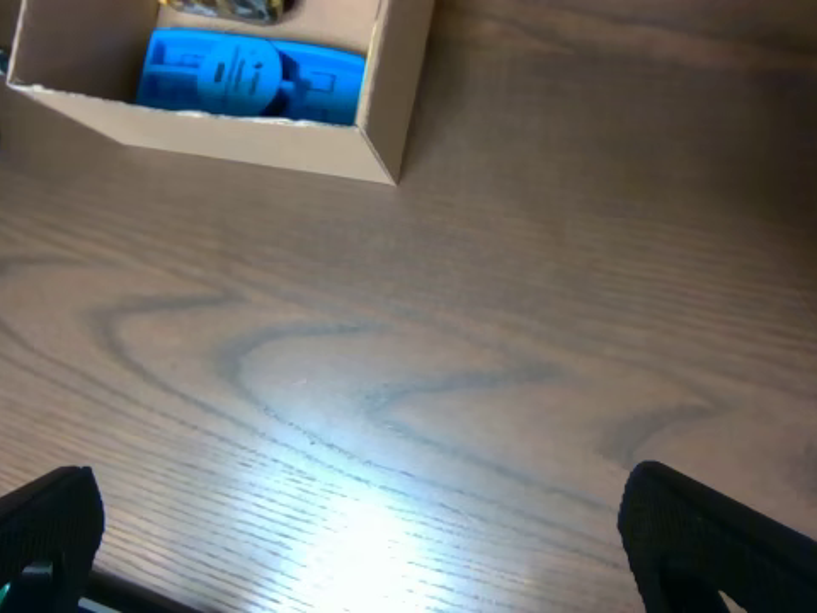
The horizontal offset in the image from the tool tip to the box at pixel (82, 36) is 16.0 cm to the left.
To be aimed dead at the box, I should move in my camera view up.
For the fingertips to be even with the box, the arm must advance 28.0 cm.
